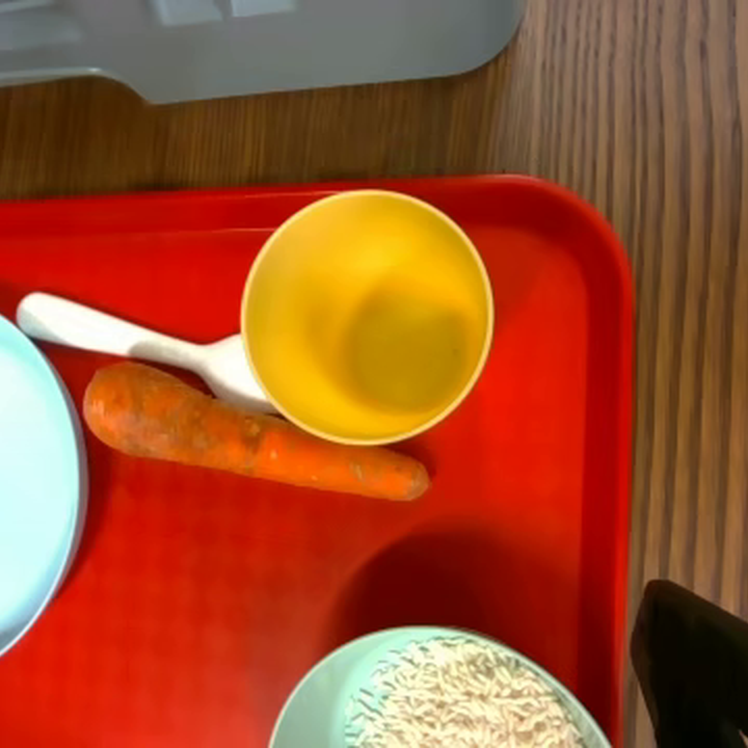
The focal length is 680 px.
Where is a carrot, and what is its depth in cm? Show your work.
Location: (161, 422)
Opposite edges: (86, 392), (395, 500)
Size in the image = √((395 - 86)² + (500 - 392)²) = 327 px
Real size ≈ 13.4 cm
Distance from the camera = focal length · real size / size in the image = 680 · 13.4 / 327 = 27.9 cm
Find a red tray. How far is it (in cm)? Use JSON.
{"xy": [235, 572], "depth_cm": 29.4}
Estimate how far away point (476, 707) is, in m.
0.247
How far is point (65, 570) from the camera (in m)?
0.298
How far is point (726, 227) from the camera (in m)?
0.249
